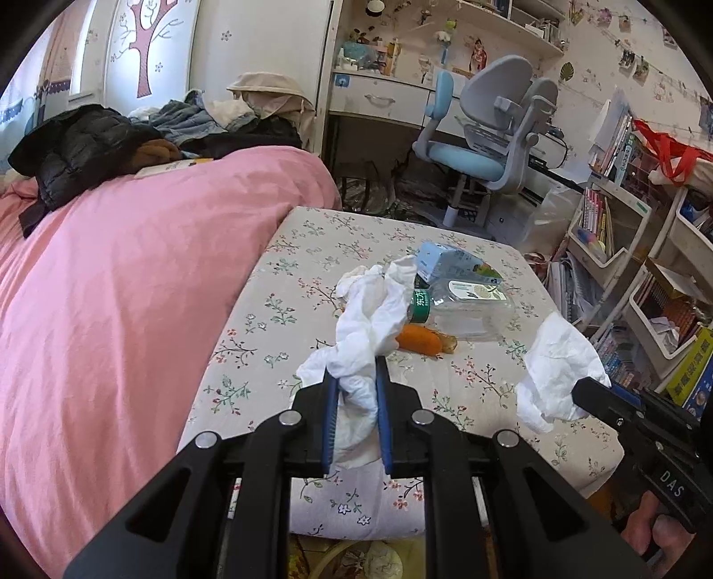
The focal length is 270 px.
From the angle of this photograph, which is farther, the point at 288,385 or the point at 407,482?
the point at 288,385

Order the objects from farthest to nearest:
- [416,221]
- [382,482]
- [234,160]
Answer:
[416,221] > [234,160] > [382,482]

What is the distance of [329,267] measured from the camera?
1.233 feet

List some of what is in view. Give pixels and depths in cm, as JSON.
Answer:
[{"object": "white tissue", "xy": [366, 330], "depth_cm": 10.7}]

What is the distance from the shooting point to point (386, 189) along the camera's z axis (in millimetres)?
1459

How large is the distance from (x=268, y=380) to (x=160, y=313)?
0.426 feet

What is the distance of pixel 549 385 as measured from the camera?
0.114 m

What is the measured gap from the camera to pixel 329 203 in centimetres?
71.0

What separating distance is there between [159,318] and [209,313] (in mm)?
58

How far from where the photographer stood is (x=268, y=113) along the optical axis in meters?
0.802

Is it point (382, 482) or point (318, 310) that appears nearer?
point (382, 482)

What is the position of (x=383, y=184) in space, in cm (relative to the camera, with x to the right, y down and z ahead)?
(15.2, -65.4, 146.3)

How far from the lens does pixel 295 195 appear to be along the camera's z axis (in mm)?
534

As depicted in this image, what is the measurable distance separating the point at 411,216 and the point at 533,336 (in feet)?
3.688

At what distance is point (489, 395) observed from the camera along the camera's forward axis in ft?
0.822

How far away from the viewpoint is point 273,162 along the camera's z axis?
56.5 cm

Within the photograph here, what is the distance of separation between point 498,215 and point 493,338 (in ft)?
3.459

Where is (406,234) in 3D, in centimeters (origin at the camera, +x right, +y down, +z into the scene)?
(9.2, -11.9, 48.7)
